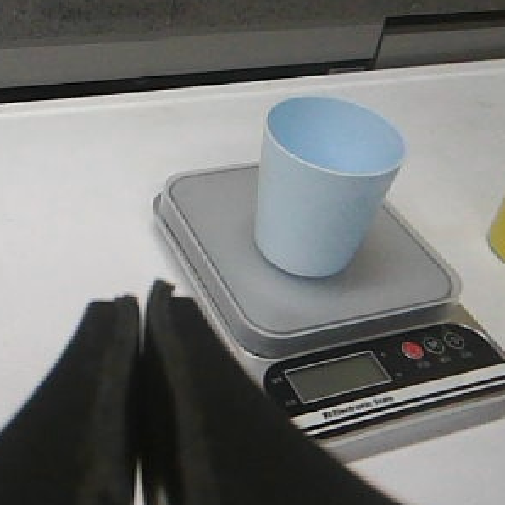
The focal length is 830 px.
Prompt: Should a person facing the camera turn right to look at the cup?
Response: no

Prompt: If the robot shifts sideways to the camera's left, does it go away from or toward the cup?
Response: away from

